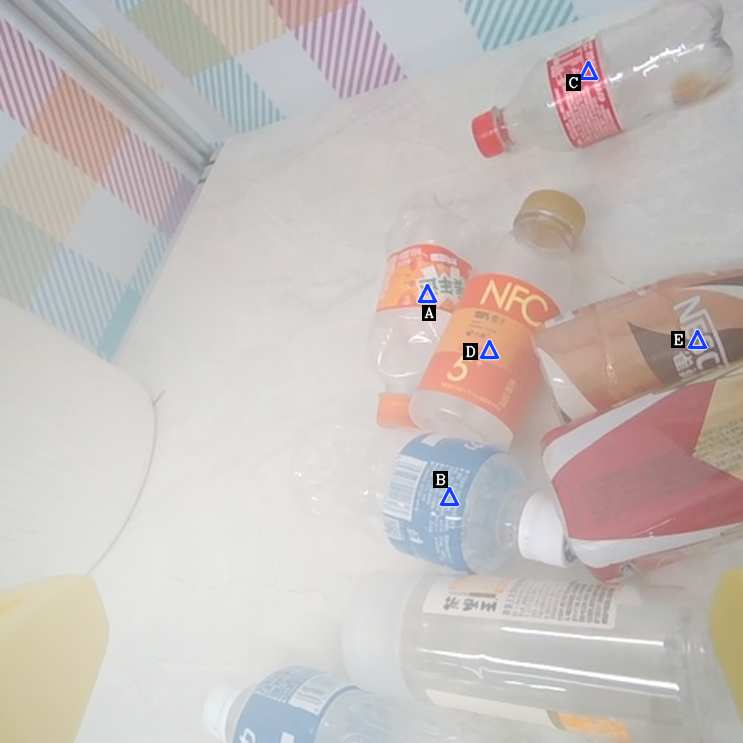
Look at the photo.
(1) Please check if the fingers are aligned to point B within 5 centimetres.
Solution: No.
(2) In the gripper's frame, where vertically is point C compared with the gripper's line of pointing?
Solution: 7.6 centimetres up.
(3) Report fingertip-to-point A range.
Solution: 28.6 centimetres.
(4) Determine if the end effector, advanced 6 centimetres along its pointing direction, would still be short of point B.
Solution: Yes.
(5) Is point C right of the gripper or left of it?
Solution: Right.
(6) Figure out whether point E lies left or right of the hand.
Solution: Right.
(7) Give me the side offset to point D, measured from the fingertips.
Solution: 4.6 centimetres right.
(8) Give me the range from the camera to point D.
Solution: 31.2 centimetres.
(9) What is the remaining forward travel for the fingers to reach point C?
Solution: 34.2 centimetres.
